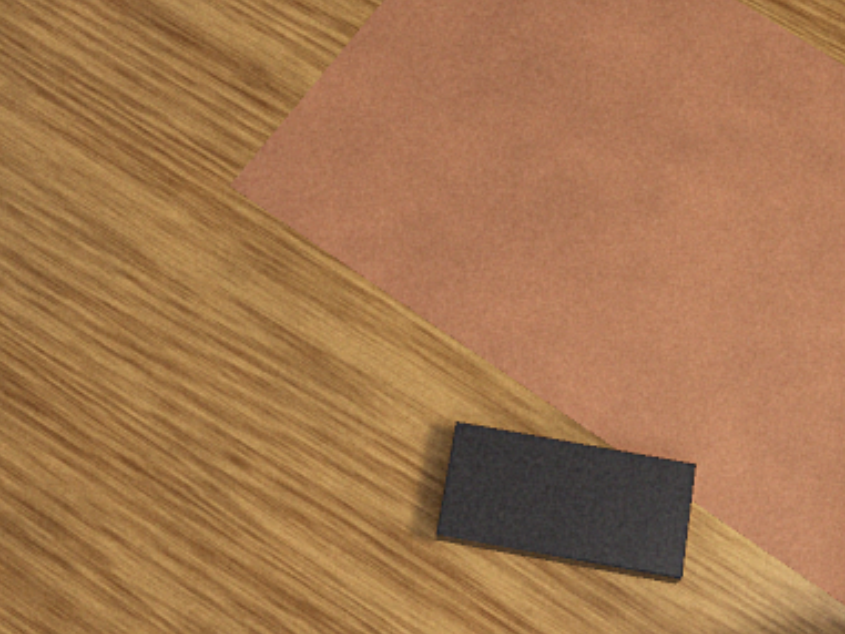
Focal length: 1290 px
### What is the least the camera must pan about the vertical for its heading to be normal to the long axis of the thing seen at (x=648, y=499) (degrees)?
10°

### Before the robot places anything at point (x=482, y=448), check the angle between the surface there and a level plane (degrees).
0°

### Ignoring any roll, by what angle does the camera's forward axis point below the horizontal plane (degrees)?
70°

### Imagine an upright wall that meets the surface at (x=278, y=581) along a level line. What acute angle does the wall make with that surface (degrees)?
90°

